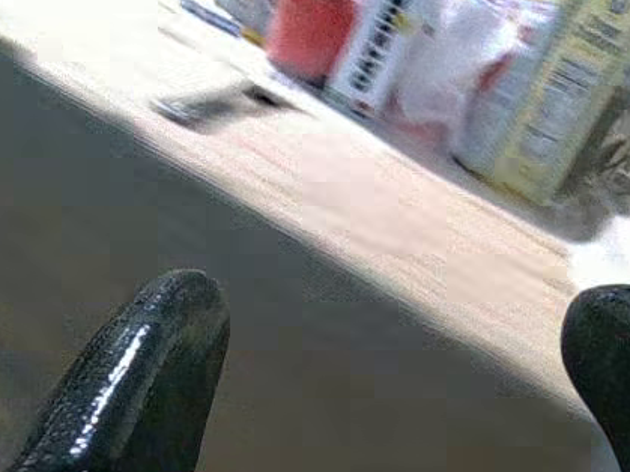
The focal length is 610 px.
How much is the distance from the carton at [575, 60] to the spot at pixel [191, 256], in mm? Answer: Somewhere around 391 millimetres.
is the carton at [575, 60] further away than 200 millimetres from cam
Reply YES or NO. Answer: YES
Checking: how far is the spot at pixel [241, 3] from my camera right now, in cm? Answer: Estimated at 68.5 centimetres.
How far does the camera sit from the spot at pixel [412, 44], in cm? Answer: About 49.6 centimetres.
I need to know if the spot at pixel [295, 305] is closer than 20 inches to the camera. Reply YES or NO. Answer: YES
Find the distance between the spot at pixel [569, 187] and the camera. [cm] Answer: Approximately 54.7 centimetres.
